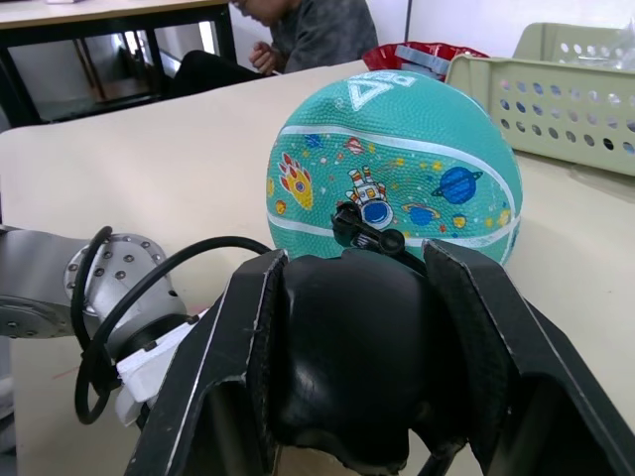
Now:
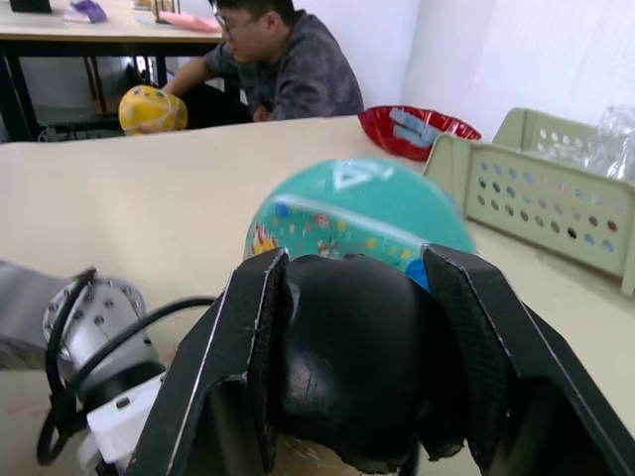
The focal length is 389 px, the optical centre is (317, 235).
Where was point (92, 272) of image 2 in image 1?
[108, 231]
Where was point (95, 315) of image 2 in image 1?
[116, 271]
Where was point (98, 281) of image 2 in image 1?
[115, 238]
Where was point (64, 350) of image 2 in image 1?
[89, 307]
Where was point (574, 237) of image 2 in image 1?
[611, 148]
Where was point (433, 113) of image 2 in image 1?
[441, 45]
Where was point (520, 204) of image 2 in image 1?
[548, 121]
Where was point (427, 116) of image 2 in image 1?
[435, 49]
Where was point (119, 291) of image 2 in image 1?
[137, 245]
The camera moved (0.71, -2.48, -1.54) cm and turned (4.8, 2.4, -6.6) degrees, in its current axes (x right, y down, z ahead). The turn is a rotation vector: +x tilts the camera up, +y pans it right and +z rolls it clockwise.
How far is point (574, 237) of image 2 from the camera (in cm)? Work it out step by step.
In image 1: (611, 148)
Lens distortion: too large to triangulate
Depth: about 44.2 cm
